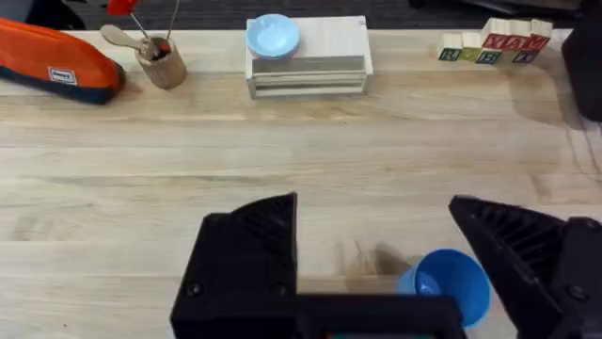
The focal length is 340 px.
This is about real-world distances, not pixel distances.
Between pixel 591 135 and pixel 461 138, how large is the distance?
19.5cm

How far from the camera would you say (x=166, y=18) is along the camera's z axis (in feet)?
6.038

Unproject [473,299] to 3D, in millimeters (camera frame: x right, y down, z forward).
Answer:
(180, 130, 352)

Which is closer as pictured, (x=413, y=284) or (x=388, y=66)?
(x=413, y=284)

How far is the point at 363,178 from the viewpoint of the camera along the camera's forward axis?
49.0cm

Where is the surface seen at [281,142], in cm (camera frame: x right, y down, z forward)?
(-2.5, -4.6, 51.4)

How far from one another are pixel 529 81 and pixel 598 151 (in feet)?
0.470

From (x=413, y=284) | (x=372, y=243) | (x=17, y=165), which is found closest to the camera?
(x=413, y=284)

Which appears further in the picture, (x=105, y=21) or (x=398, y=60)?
(x=105, y=21)

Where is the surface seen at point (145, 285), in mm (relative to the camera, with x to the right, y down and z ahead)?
(-195, 144, 437)

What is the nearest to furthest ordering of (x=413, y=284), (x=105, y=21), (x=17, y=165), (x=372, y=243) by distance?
(x=413, y=284) → (x=372, y=243) → (x=17, y=165) → (x=105, y=21)

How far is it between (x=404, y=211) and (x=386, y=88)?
0.205 m

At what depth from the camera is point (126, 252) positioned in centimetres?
45.3

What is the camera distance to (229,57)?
0.576 meters

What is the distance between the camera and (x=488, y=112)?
530 mm

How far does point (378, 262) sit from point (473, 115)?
27.7cm

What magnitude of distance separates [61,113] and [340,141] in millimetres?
438

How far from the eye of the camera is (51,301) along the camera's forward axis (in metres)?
0.430

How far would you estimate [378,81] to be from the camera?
55.5 centimetres

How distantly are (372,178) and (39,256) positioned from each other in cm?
45.9

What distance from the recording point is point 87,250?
455mm

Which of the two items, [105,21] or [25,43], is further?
[105,21]

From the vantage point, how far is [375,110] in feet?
1.750
